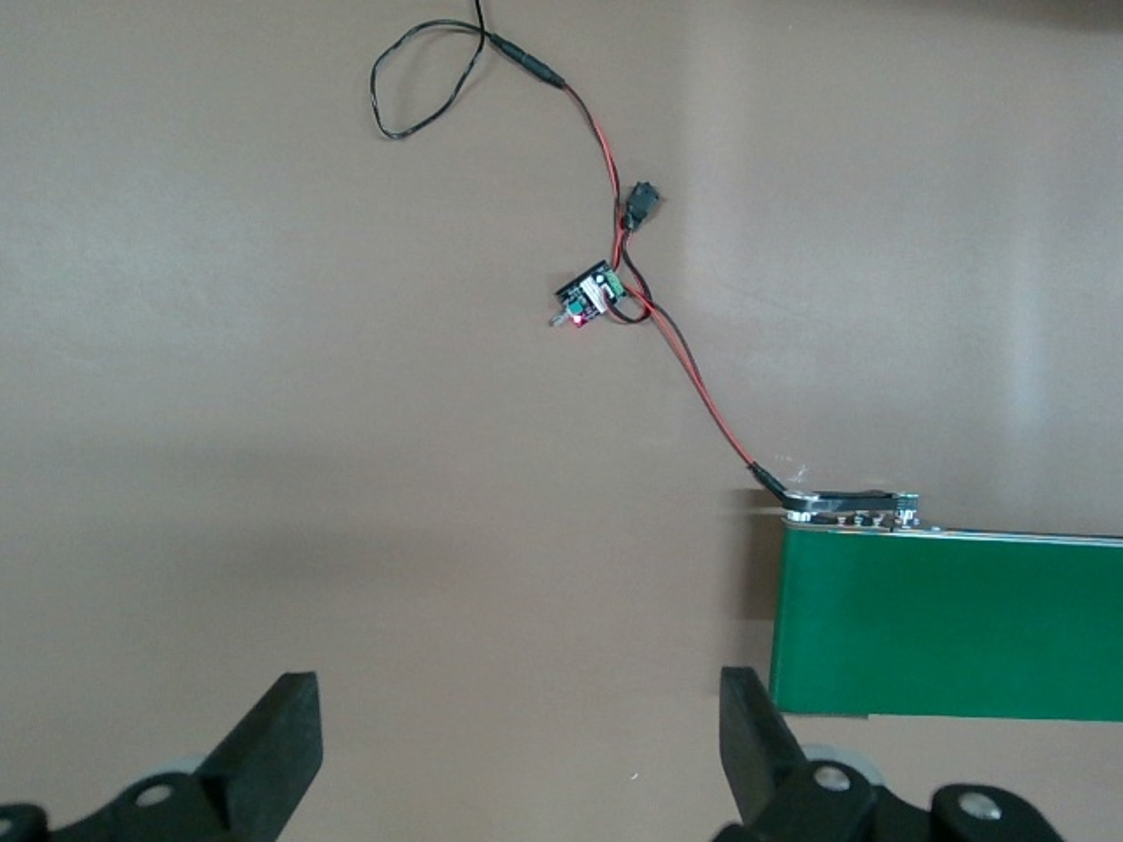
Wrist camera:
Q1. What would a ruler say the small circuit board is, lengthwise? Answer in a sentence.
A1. The longest measurement of the small circuit board is around 6.3 centimeters.

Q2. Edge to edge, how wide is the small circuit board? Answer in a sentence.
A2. To fit around the small circuit board, the fingers should spread 3.6 centimeters.

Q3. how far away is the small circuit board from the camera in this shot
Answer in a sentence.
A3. The z-distance from the camera to the small circuit board is 55.9 centimeters.

